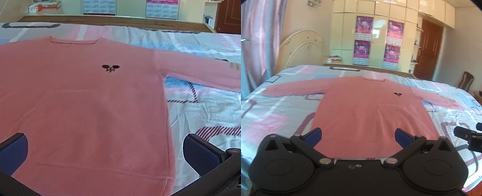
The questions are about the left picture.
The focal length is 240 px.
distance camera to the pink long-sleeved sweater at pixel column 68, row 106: 16 inches
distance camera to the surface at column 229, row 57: 25 inches
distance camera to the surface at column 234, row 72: 22 inches
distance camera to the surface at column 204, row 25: 87 inches
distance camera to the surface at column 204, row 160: 4 inches
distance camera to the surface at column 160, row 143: 14 inches
